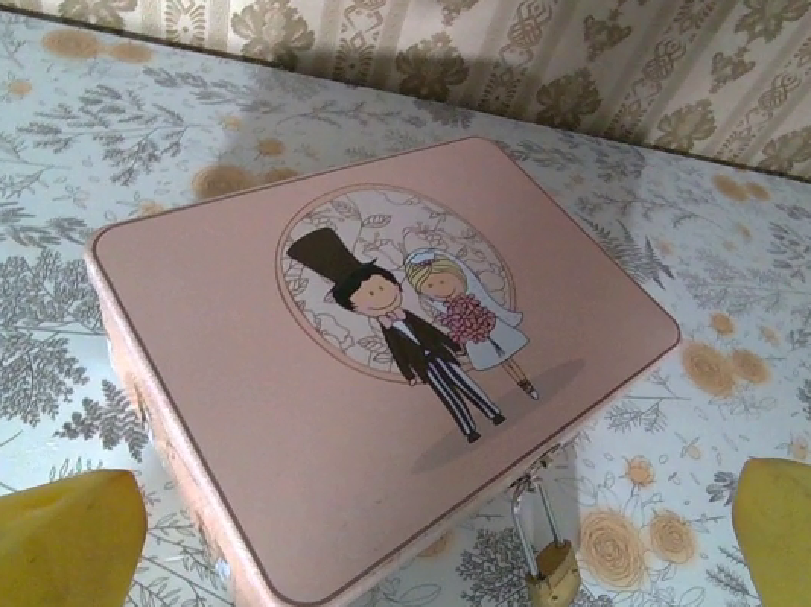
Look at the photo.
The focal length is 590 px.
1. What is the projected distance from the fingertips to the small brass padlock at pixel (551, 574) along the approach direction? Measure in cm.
About 11.6 cm.
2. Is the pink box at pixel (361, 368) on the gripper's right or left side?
Left.
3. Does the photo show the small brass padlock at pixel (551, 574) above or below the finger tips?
Below.
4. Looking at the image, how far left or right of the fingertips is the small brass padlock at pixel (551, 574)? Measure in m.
0.055 m right.
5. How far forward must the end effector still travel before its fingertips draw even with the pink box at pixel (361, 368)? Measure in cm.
About 13.3 cm.
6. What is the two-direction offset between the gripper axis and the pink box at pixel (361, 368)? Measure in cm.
2.9 cm left and 6.8 cm down.
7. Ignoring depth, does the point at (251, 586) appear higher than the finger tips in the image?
No.
